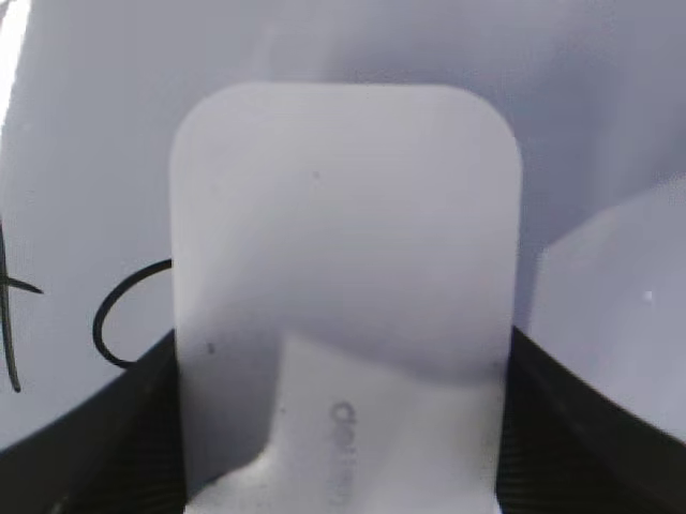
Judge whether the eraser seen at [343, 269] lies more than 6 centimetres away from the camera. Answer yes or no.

Yes

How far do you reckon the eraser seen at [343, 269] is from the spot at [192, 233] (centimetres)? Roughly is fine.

They're about 3 centimetres apart.

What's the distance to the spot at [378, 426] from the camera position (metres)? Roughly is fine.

The spot at [378, 426] sits about 0.10 metres away.

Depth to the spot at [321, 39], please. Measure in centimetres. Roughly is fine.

Around 14 centimetres.

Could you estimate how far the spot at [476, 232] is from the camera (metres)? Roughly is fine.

It's 0.10 metres away.

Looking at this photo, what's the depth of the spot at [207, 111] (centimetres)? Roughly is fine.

10 centimetres.

